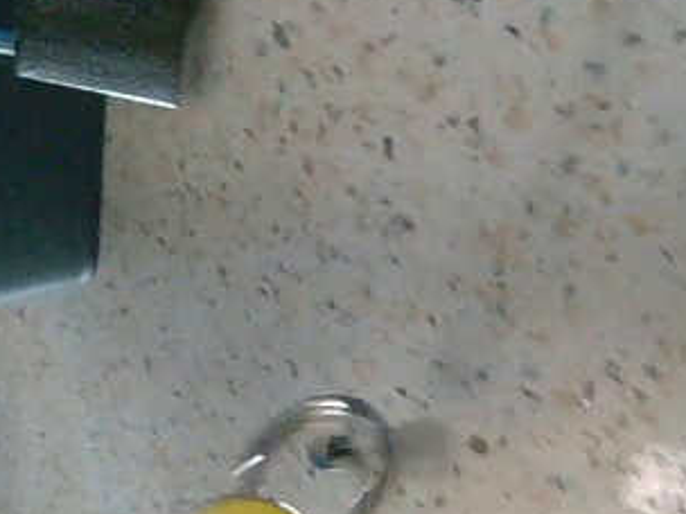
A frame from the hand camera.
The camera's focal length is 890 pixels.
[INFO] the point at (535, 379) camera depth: 12.5 cm.
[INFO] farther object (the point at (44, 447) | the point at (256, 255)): The point at (44, 447).
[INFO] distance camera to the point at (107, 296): 22.4 cm.
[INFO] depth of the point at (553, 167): 11.5 cm.
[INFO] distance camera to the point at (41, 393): 27.5 cm.
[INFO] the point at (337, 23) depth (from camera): 14.1 cm.
